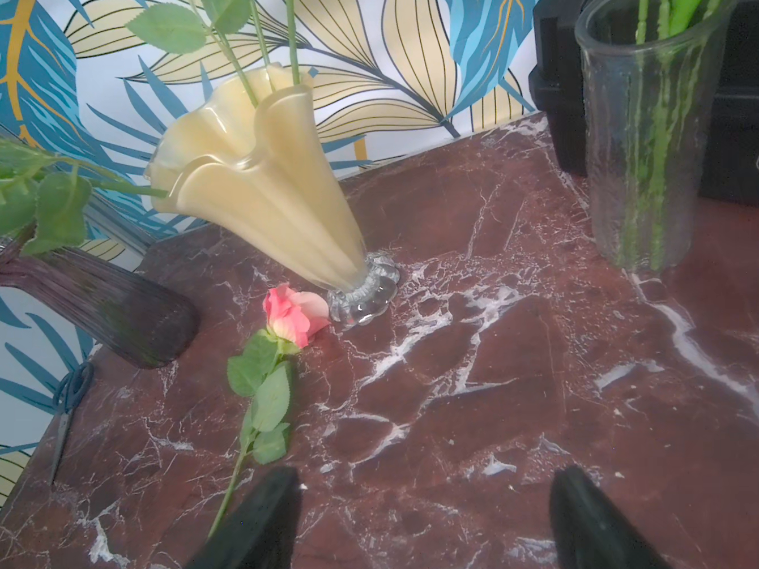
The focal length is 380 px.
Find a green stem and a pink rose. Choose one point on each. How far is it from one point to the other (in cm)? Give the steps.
Green stem: at (244, 452), depth ≈ 38.6 cm
Pink rose: at (297, 311), depth ≈ 41.1 cm
Difference across the image ≈ 13.8 cm
Depth difference = 41.1 - 38.6 = 2.5 cm
Total distance = √(difference across the image² + depth difference²) = √(13.8² + 2.5²) = 14.0 cm
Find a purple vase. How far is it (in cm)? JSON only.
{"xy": [131, 313], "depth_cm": 47.6}
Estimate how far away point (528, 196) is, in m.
0.440
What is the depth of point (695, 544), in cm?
23.2
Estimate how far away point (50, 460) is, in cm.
51.0
